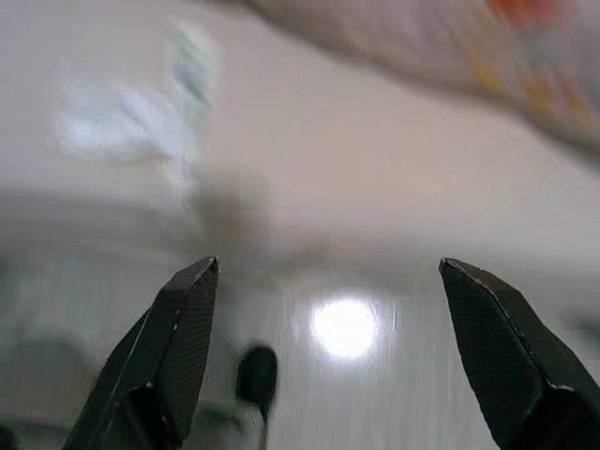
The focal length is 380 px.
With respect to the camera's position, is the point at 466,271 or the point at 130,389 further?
the point at 466,271

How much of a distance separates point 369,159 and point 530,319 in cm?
22.4

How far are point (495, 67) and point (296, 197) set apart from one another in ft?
0.571

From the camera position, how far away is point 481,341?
8.7 centimetres

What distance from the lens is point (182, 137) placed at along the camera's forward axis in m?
0.290

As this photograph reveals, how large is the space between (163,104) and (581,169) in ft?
1.067

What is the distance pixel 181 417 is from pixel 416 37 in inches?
11.61

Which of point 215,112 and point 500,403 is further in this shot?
point 215,112

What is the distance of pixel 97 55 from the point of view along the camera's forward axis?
0.311 meters

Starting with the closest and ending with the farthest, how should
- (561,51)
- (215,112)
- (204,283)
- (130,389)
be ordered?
(130,389) < (204,283) < (561,51) < (215,112)

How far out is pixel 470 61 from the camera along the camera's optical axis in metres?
0.280

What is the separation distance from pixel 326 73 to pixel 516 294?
0.263 meters

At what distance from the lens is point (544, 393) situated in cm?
6.6

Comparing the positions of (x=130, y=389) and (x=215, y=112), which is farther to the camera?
(x=215, y=112)

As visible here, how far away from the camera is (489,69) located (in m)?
0.278

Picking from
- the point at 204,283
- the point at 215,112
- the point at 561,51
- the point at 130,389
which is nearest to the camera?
the point at 130,389

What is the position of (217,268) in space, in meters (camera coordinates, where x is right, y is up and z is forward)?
(-0.025, -0.015, 0.114)

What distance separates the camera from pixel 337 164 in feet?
0.956

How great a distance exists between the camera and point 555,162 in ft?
0.944

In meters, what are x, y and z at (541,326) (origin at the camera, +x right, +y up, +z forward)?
(0.048, -0.021, 0.075)

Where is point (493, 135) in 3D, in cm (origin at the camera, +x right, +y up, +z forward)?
(15.0, 6.5, 29.3)

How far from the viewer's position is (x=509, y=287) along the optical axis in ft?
0.287

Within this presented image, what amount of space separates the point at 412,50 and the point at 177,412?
0.303 meters
